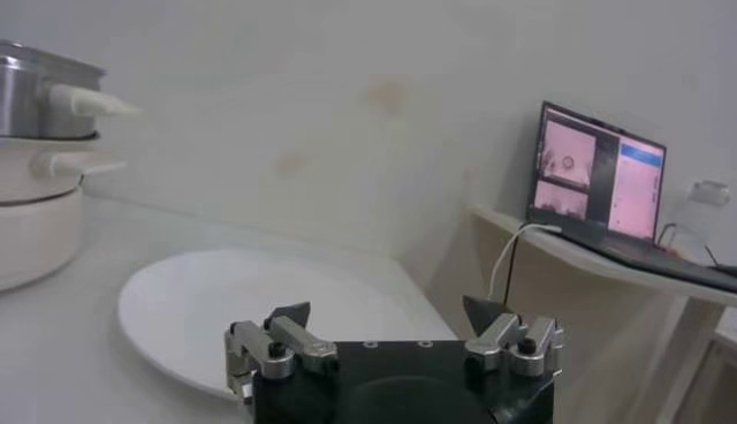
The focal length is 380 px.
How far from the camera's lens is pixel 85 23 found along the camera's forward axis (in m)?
0.62

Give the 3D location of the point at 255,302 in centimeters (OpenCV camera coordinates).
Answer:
(-14.0, 10.0, 45.8)

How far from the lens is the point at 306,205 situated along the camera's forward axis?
2.527ft

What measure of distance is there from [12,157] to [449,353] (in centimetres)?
38.3

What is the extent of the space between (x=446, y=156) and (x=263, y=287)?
49.4 cm

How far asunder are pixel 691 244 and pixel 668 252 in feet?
1.01

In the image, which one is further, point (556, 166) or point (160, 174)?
point (556, 166)

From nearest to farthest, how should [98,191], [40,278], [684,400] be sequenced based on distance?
[40,278] < [98,191] < [684,400]

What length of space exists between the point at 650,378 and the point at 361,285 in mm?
1054

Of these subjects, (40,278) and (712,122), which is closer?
(40,278)

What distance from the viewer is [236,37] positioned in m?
0.67

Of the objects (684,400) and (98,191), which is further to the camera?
(684,400)

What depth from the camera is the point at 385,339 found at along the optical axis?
0.45 metres

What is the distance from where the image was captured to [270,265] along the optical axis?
0.55 metres

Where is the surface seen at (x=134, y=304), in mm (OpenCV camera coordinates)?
(-219, 79, 347)

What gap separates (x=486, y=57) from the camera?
0.79 meters

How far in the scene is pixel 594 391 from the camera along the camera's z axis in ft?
3.46

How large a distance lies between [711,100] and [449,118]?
27.95 inches

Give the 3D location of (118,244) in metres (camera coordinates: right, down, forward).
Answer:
(-0.350, 0.035, 0.519)

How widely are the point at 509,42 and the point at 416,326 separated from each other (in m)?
0.63

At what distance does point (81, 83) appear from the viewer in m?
0.36

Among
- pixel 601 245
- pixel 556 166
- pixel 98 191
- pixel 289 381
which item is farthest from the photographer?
pixel 556 166

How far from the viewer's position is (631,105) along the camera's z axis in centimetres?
89.7
